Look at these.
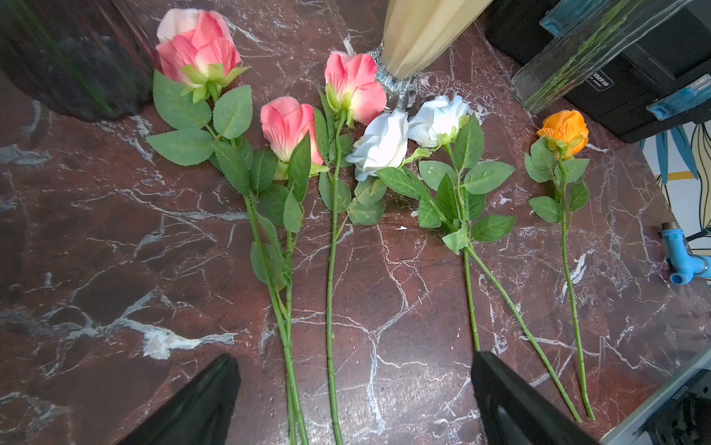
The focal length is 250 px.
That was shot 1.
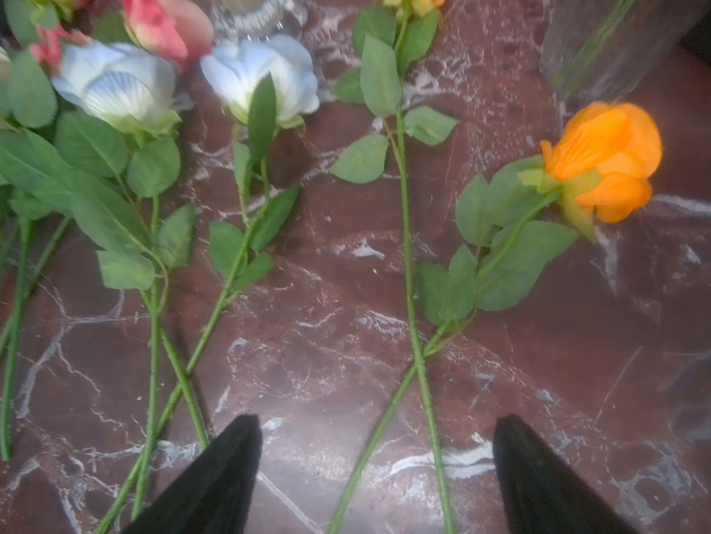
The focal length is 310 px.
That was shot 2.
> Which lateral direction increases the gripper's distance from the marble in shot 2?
left
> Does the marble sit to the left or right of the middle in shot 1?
left
